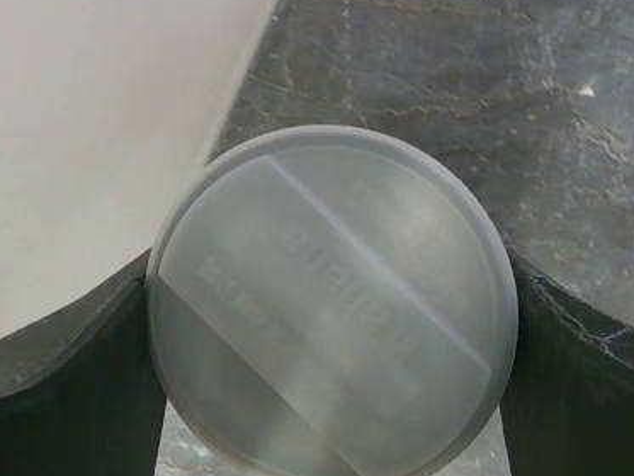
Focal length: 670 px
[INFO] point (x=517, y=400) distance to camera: 11.6 centimeters
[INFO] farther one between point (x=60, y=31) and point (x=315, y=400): point (x=60, y=31)
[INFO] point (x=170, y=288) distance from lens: 11.9 centimeters
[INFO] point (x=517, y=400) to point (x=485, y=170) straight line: 12.2 centimeters
